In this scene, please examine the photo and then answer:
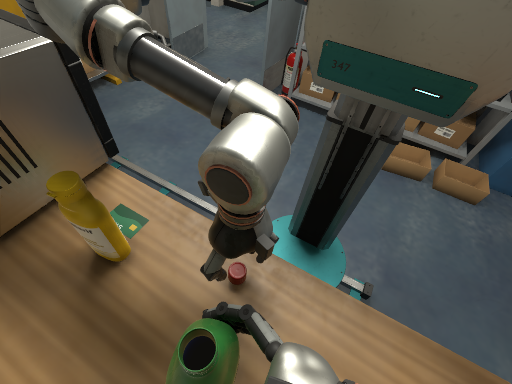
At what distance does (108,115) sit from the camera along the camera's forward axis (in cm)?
217.1

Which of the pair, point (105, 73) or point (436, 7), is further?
point (105, 73)

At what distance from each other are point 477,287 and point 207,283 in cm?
172.2

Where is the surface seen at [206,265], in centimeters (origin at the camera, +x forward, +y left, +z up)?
(37.1, 7.1, -10.6)

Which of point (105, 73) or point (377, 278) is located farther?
point (105, 73)

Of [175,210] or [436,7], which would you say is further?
[175,210]

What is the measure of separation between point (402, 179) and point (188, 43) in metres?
2.518

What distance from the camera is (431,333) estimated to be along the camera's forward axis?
4.257 ft

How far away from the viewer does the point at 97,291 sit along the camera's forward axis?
461 millimetres

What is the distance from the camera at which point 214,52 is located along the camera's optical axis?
310.6 centimetres

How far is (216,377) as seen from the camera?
22.4cm

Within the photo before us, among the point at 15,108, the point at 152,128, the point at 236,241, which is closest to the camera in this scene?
the point at 236,241

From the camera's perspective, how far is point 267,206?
1712mm

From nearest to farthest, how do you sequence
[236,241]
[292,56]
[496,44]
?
[236,241] < [496,44] < [292,56]

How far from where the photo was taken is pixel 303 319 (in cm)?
46.1

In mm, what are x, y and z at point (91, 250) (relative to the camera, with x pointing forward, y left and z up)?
(507, 323, -115)

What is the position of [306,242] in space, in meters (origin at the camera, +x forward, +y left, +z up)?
(1.280, -0.250, -0.250)

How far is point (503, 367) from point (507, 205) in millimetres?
1214

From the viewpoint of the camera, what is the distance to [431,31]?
392mm

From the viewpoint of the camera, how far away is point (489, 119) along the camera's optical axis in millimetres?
2179

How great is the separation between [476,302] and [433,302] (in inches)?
9.92

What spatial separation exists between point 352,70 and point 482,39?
7.28 inches

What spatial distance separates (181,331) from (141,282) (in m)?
0.118
